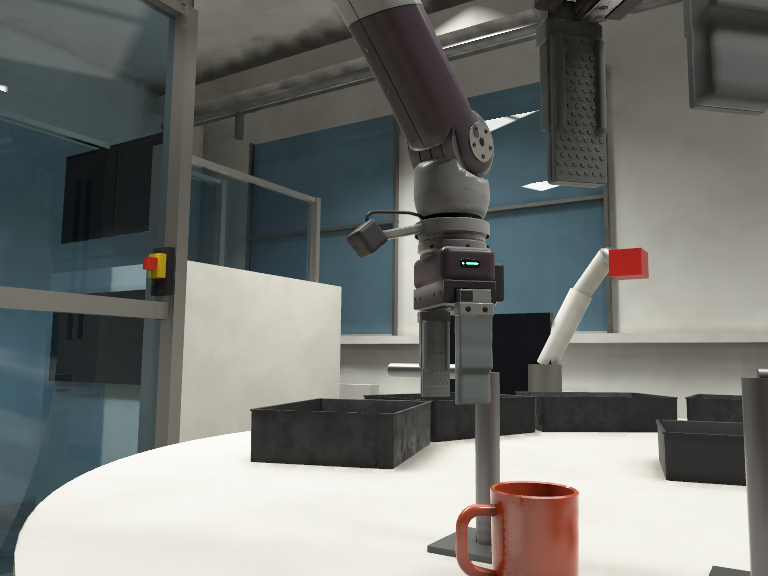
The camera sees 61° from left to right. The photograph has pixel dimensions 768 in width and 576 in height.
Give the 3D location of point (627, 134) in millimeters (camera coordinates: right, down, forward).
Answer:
(1630, -1027, 4384)

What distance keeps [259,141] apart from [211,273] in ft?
9.670

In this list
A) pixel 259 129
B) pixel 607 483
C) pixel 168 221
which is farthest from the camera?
pixel 259 129

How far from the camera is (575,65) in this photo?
32.5cm

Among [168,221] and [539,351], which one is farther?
[539,351]

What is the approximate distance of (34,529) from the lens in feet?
2.586

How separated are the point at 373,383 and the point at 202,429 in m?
1.996

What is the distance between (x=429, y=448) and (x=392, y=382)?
3626 millimetres

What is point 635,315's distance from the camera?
4243 millimetres

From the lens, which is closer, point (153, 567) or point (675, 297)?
point (153, 567)

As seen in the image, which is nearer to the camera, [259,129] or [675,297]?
[675,297]

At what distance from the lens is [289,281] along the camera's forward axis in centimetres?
411.9

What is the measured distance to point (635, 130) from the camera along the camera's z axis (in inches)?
171.61

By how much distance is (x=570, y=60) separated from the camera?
32.5 cm

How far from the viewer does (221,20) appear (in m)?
4.892

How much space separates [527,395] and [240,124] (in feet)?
14.481

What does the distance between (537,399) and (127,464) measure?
1212 millimetres

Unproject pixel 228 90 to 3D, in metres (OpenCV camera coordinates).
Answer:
(-1.283, -1.629, 5.403)

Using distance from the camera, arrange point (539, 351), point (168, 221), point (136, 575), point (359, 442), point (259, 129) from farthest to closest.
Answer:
1. point (259, 129)
2. point (539, 351)
3. point (168, 221)
4. point (359, 442)
5. point (136, 575)

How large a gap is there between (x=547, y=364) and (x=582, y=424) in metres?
1.440

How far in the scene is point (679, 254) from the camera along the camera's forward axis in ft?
13.578

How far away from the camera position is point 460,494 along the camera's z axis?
1.024m

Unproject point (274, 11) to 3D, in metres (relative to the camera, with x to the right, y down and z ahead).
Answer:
(-0.795, -2.008, 4.757)
